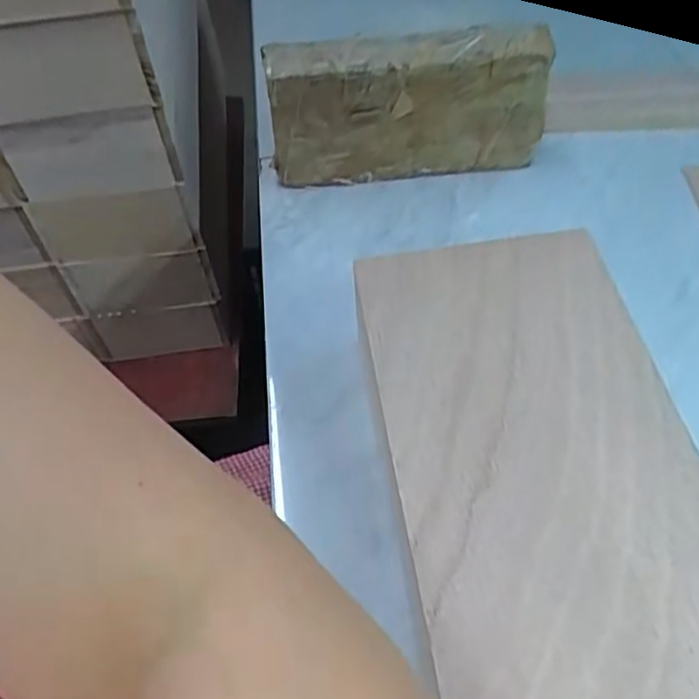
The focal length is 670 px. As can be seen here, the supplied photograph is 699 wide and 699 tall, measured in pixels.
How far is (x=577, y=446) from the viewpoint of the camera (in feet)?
1.04

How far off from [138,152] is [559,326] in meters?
0.38

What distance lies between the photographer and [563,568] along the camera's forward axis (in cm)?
28.2

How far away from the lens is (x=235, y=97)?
1.05 metres

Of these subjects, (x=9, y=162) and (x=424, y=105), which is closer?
(x=424, y=105)

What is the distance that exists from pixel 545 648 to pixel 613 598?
0.04m

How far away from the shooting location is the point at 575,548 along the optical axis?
28.7 centimetres

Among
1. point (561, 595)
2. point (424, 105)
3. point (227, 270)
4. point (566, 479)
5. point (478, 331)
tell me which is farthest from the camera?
point (227, 270)

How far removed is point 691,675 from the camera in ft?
0.84

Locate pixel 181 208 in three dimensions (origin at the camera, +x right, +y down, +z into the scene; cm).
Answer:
(-15.2, -12.8, 60.5)

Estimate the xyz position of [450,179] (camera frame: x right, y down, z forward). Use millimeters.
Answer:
(82, -137, 540)

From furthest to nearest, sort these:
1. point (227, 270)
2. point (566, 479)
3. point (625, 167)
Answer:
point (227, 270) > point (625, 167) > point (566, 479)

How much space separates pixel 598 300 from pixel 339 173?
0.25 m

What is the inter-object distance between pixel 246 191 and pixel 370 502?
781mm

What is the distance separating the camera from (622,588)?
0.903 ft

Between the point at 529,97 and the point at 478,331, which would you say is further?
the point at 529,97

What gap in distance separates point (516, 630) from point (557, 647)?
0.054ft

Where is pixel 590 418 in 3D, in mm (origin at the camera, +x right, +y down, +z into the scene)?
(118, 34, 327)

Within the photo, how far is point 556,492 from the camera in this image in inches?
11.95

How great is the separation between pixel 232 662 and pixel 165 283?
21.91 inches

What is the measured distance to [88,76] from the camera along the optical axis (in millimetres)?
492

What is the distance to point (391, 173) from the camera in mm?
552

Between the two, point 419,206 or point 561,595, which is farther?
point 419,206
